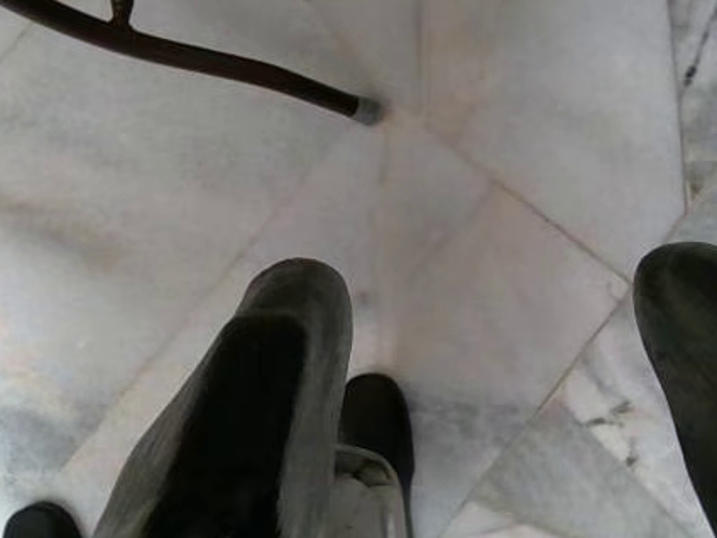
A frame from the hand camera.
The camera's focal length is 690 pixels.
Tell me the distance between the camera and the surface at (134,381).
26.1 inches
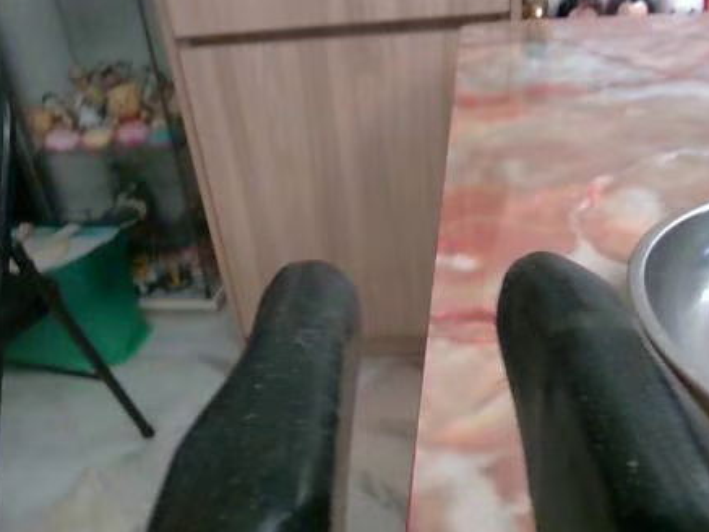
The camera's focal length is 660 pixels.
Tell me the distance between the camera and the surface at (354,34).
40.2 inches
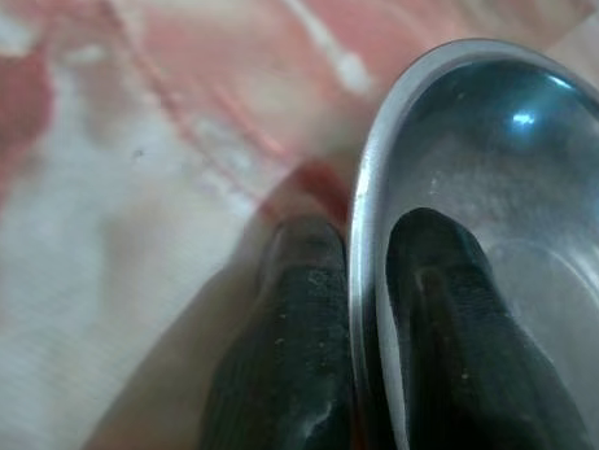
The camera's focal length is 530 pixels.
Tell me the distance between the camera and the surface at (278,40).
6.1 inches
